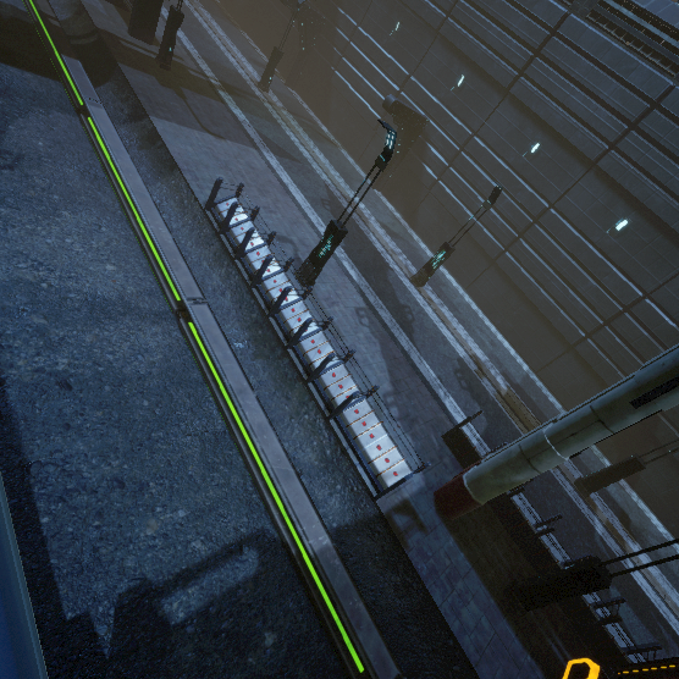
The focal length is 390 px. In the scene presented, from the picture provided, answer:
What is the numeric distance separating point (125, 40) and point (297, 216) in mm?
12235

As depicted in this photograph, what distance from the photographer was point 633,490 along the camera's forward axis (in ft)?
59.2

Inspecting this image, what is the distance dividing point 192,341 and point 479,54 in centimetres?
2152

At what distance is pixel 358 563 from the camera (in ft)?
29.7

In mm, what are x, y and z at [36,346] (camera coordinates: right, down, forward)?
(-6599, 160, 8554)

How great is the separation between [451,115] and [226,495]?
22.9 meters

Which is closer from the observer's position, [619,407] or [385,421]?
[619,407]

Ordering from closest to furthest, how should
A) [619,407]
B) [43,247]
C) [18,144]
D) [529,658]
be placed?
[619,407] < [529,658] < [43,247] < [18,144]

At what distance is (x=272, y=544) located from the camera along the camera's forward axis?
28.0 ft

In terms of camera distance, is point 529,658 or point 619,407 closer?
point 619,407

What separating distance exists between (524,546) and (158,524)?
9825mm

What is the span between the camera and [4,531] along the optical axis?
3079mm

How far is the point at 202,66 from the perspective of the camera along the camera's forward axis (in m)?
22.5

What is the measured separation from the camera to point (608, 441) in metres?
18.6

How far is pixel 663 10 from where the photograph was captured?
54.3ft

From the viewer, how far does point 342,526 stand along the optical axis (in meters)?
9.42

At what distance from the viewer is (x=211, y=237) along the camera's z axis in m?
13.1

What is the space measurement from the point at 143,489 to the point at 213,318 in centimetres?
478

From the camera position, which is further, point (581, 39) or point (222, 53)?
point (222, 53)

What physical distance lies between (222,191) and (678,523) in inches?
944

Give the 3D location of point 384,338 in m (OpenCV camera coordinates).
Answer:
(1.67, 0.00, 14.52)

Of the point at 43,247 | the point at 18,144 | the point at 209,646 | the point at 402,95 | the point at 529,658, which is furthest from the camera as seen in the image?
the point at 402,95

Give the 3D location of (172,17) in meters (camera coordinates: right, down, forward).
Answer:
(-7.42, -14.33, 17.88)
